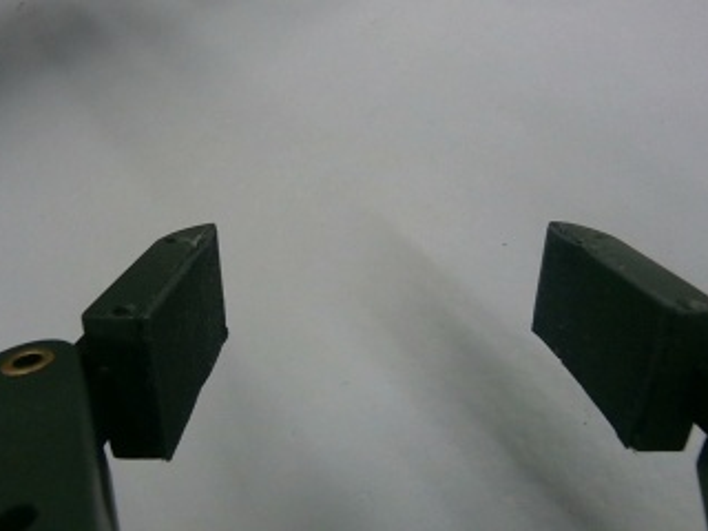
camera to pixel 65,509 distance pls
About 4.6 cm from the camera.

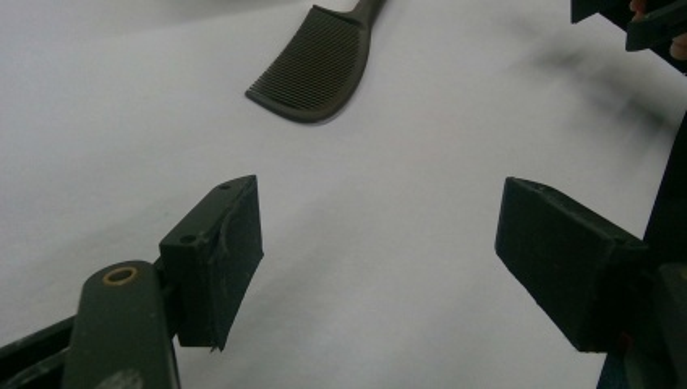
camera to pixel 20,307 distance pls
About 11.4 cm from the camera.

